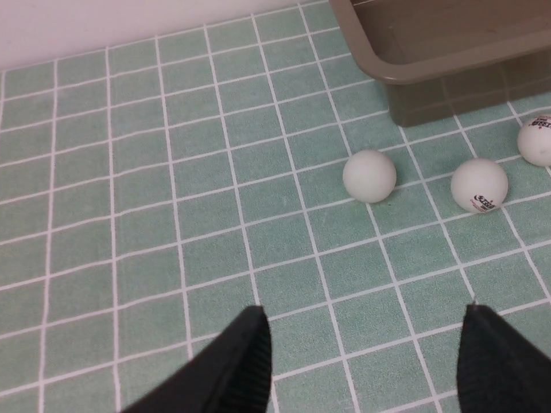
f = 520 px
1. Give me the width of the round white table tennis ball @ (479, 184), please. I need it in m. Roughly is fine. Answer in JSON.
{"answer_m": 0.04}
